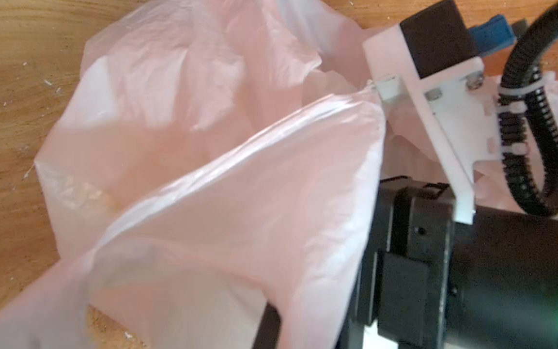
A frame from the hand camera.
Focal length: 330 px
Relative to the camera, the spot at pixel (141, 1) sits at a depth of 22.2 centimetres.
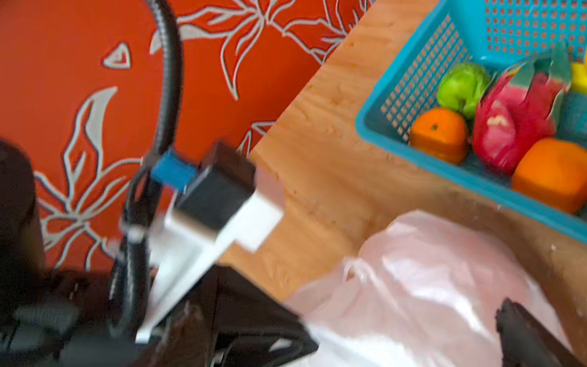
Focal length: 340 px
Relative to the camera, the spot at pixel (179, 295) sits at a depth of 19.2 centimetres.
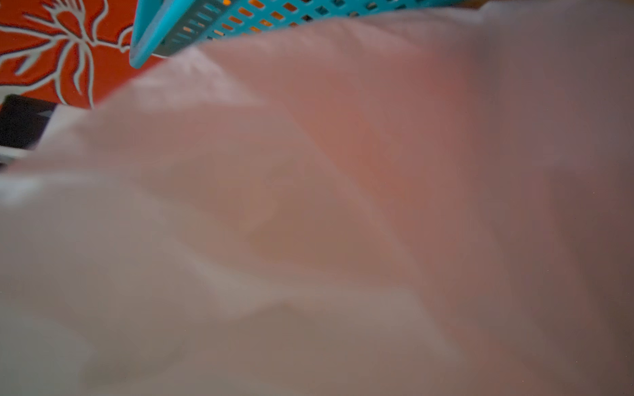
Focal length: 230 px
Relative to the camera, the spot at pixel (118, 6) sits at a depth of 40.2 centimetres.
